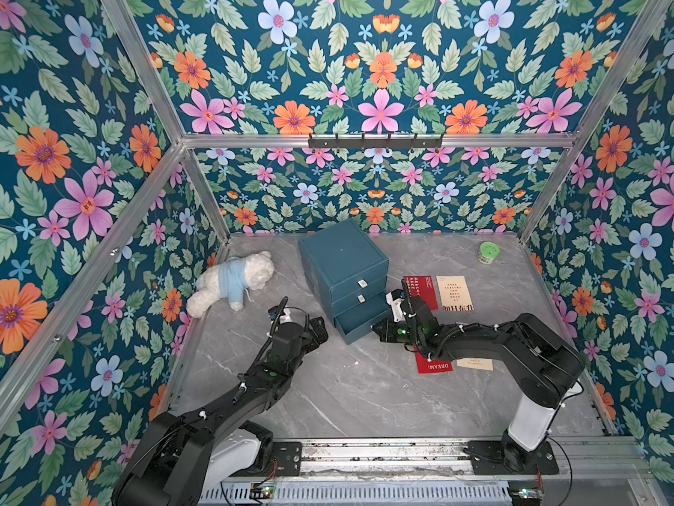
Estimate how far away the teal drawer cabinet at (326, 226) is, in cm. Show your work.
True span ≈ 15.0 cm
Endpoints: (302, 234), (350, 218)
Span in the image = sqrt((350 - 302)^2 + (234 - 218)^2) = 51 px
Focal length ≈ 310 px
Distance = focal length * true span / span in the image = 310 * 15.0 / 51 = 91.2 cm
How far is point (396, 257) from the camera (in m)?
1.17
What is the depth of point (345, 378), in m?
0.88
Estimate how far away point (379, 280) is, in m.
0.91
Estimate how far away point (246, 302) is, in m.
1.03
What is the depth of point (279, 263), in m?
1.15
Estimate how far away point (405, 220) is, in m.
1.21
